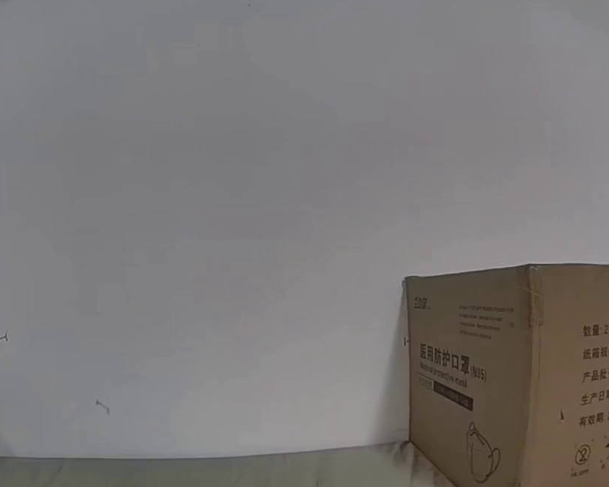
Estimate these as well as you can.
Relative to the camera, the spot at [201, 433] sits at a depth of 1108 millimetres.
Between the spot at [247, 474] and the spot at [568, 44], the one that comes first in depth is the spot at [247, 474].
When the spot at [381, 435] and the spot at [550, 309] are compared by camera distance, the farther is the spot at [381, 435].
In terms of distance to the camera, between the spot at [113, 360] and the spot at [548, 324] the larger belongs to the spot at [113, 360].
Going straight from the spot at [381, 435] to the spot at [113, 360] covers 840 millimetres.
The spot at [550, 309] lies at a distance from the spot at [201, 433] of about 963 millimetres.
